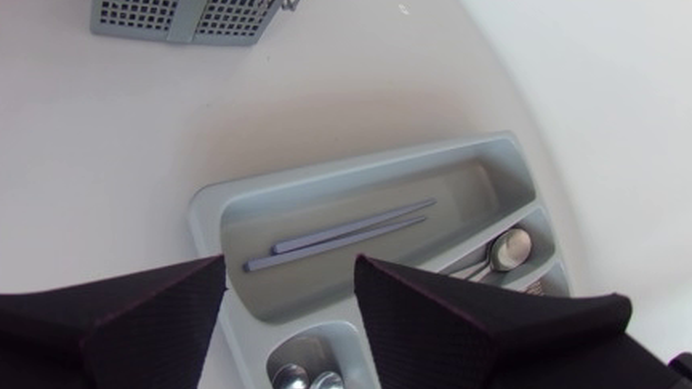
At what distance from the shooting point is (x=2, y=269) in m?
0.128

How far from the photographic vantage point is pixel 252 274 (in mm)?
218

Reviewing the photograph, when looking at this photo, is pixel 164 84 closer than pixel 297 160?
Yes

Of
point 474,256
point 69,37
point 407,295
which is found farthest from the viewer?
point 474,256

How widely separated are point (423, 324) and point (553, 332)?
0.033 meters

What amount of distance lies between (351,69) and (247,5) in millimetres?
138

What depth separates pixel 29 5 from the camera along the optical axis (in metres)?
0.174

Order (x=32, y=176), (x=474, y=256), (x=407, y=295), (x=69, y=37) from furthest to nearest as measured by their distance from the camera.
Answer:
(x=474, y=256) → (x=69, y=37) → (x=32, y=176) → (x=407, y=295)

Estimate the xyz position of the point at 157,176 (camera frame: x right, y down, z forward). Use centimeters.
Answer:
(-11.6, -1.0, 20.5)

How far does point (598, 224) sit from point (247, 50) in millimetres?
676

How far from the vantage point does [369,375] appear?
0.195 metres

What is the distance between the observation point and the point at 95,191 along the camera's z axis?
0.177m

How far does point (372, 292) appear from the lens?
10.7 centimetres

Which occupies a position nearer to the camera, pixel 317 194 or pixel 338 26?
pixel 317 194

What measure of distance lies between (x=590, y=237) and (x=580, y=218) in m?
0.044

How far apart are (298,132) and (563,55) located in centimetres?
57.7

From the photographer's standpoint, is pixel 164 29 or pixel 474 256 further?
pixel 474 256

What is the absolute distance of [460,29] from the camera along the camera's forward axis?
0.596 metres

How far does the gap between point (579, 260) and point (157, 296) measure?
68.3 centimetres

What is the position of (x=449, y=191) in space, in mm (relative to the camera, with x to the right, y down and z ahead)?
(107, -2, 368)

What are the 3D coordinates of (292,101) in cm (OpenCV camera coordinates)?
(-4.4, -7.7, 29.2)

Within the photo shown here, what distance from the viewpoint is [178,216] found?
0.671ft

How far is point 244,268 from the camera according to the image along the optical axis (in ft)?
0.705
